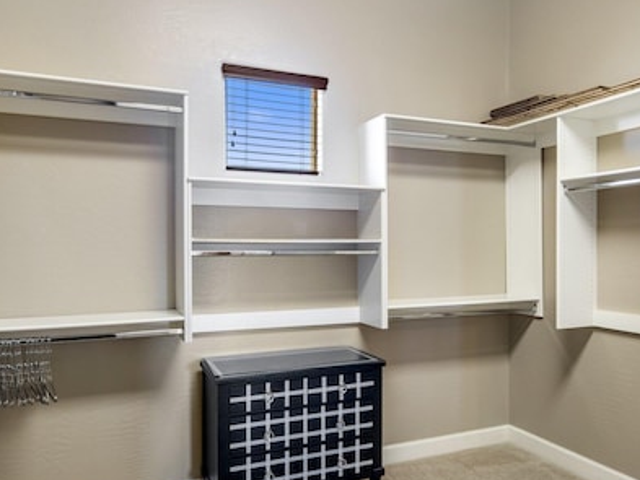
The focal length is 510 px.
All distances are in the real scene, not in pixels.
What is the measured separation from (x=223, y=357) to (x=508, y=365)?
6.47ft

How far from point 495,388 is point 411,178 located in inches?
60.2

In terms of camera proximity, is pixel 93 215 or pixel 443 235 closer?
pixel 93 215

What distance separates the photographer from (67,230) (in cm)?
241

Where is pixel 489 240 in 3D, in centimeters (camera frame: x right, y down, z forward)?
(112, 0, 340)

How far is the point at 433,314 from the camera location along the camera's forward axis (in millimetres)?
3055

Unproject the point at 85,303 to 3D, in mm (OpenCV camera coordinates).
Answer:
(-1137, 308, 2428)

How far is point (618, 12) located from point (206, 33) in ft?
7.27

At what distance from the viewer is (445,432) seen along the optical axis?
3240 millimetres

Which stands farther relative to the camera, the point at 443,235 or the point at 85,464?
the point at 443,235

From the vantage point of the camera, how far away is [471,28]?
134 inches

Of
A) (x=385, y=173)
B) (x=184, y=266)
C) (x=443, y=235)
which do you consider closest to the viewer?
(x=184, y=266)

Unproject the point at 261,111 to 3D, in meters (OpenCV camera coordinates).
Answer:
(-0.33, -0.71, 2.84)

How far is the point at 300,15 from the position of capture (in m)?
2.90

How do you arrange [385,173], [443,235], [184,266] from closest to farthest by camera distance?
[184,266] → [385,173] → [443,235]

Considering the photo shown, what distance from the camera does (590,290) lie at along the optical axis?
2.89 meters

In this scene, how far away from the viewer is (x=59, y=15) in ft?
7.88

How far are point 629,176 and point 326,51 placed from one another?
5.72 feet

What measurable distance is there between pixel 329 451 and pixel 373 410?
302mm

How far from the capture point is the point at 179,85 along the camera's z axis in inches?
104

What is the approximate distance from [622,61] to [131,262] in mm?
2795

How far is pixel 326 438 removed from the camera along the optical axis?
2493 millimetres

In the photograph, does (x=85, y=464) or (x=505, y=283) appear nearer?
(x=85, y=464)
